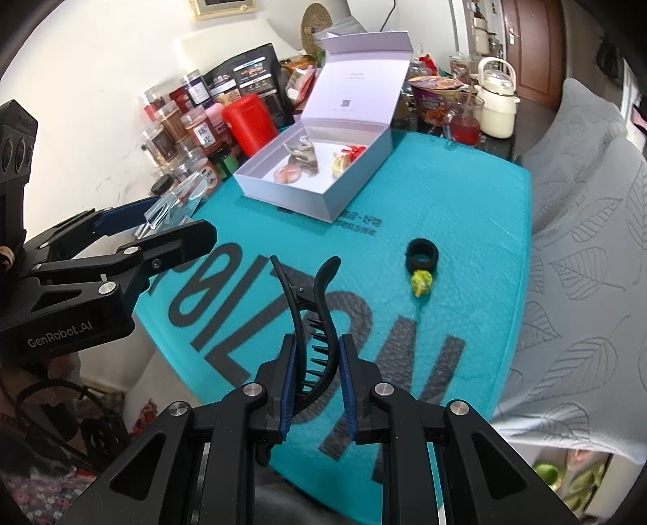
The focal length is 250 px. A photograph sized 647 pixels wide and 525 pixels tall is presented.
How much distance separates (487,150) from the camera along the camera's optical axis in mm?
390

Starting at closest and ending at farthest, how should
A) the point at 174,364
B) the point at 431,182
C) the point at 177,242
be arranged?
the point at 177,242 → the point at 174,364 → the point at 431,182

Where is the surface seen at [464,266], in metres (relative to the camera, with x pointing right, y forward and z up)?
(0.186, 0.276, 0.012)

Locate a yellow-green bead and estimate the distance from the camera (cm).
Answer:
[421,280], 25.9 cm

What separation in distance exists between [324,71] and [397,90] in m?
0.216

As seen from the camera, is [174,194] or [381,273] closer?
[174,194]

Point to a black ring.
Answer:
(423, 254)

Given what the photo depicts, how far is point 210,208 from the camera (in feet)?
1.631

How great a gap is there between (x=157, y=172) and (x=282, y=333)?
55.1 centimetres

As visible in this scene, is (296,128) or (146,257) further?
(296,128)

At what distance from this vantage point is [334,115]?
448 mm

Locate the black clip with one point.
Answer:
[327, 318]

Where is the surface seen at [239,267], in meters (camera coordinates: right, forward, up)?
(-0.122, 0.376, 0.012)

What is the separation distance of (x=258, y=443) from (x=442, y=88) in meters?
0.634

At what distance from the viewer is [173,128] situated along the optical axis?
0.437 m

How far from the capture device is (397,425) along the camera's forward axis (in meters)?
0.057

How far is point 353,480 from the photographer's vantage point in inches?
7.09

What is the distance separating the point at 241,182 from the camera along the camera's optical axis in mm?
440

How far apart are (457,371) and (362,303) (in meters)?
0.137

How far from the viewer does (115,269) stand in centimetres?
7.4

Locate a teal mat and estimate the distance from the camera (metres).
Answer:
(464, 225), 0.304 metres

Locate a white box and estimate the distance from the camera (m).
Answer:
(319,177), 0.440 m
